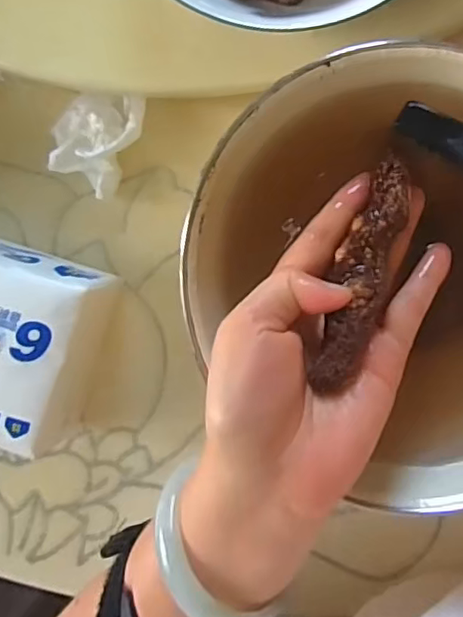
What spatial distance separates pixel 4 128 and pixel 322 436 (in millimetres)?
316

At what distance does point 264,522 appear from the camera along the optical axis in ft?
0.781

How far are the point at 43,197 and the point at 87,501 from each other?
0.182m

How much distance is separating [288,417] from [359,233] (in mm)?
85

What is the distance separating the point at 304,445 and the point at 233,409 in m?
0.031

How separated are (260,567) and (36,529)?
0.186 m

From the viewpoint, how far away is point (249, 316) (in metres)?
0.241

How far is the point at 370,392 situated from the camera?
0.822ft

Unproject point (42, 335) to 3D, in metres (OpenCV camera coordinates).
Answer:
(-0.094, 0.010, 0.314)

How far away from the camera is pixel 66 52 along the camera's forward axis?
1.053ft

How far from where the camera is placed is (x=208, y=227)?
27.2 cm

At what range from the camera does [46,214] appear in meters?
0.364

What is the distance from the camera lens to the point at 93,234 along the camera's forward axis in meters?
0.360

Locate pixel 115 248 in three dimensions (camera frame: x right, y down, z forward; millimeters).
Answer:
(-69, -40, 360)

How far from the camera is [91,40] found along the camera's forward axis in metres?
0.318

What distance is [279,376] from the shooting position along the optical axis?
0.234m

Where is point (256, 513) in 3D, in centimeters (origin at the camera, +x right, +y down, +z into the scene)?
(1.1, 7.3, 23.7)

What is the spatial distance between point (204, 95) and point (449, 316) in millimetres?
187
